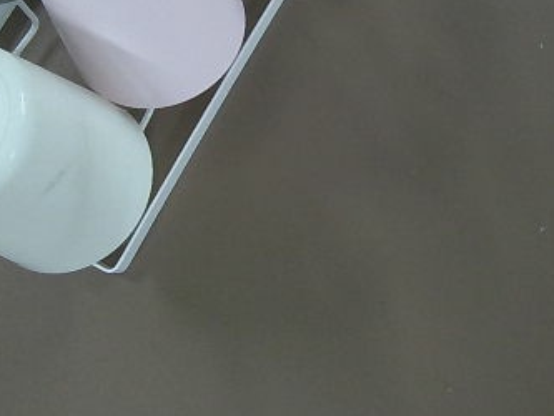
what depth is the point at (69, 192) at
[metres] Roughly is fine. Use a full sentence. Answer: In camera coordinates, the point at (69, 192) has a depth of 0.27 metres.
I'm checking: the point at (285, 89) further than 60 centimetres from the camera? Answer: No.
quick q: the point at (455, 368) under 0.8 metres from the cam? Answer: Yes.
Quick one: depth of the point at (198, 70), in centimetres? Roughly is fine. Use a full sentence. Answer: The point at (198, 70) has a depth from the camera of 30 centimetres.
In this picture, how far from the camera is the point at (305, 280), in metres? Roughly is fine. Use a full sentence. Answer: From where the picture was taken, the point at (305, 280) is about 0.38 metres away.
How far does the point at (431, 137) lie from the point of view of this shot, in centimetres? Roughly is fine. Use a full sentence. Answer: The point at (431, 137) is at a depth of 38 centimetres.
